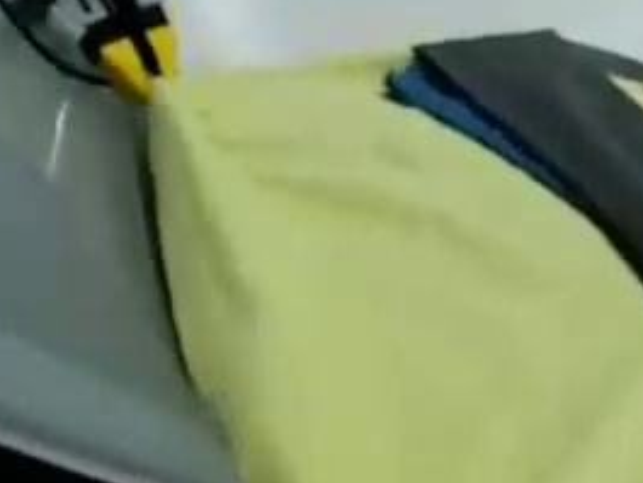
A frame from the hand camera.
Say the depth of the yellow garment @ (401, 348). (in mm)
about 167 millimeters
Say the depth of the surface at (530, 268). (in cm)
about 19 centimeters
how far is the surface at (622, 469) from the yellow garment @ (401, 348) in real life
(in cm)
about 9 centimeters
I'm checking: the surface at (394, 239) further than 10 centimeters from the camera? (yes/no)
yes
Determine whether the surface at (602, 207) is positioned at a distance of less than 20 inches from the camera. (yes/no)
yes
